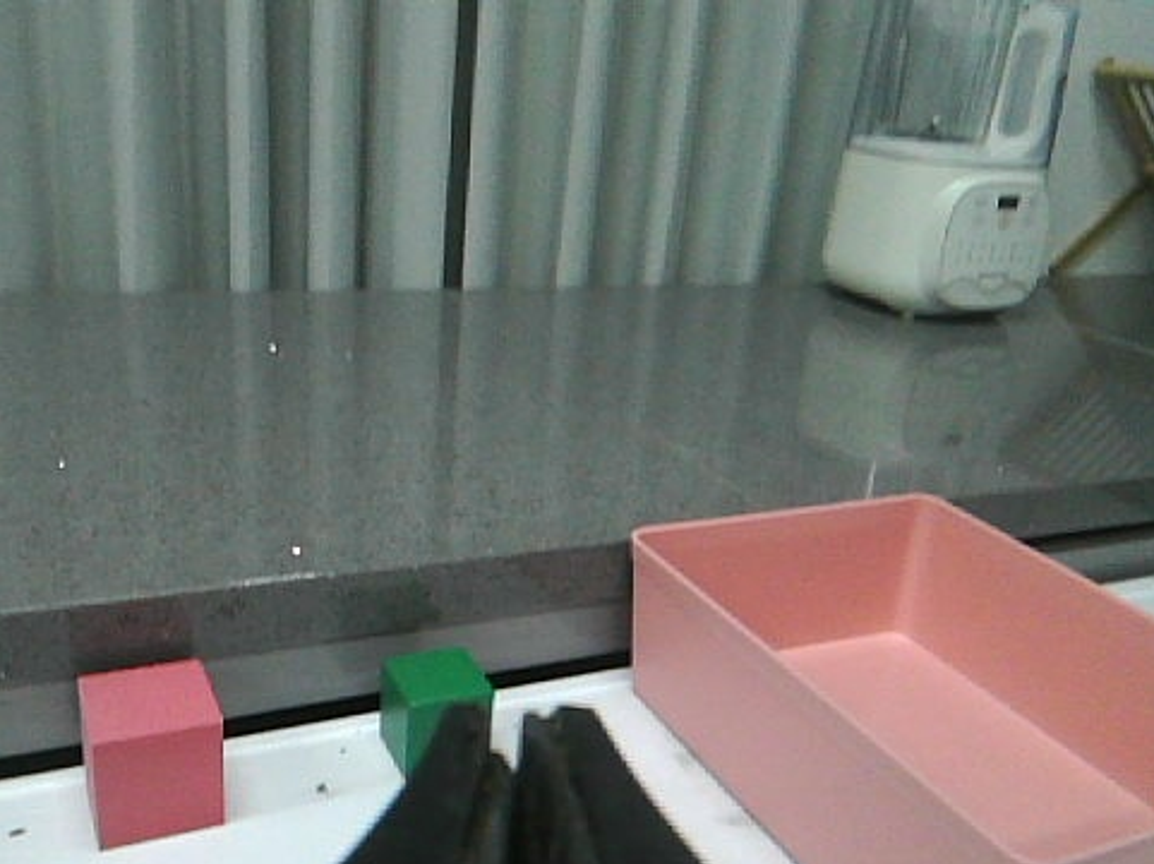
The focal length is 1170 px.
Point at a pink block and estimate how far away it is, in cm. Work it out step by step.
Location: (149, 718)
Edge pixels: (142, 667), (167, 833)
Span in pixels = sqrt((167 - 142)**2 + (833 - 667)**2) = 168 px
True span ~ 8.3 cm
Distance = focal length * true span / span in pixels = 1170 * 8.3 / 168 = 57.8 cm
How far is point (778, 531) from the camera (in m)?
0.74
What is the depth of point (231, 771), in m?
0.62
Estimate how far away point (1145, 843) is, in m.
0.47
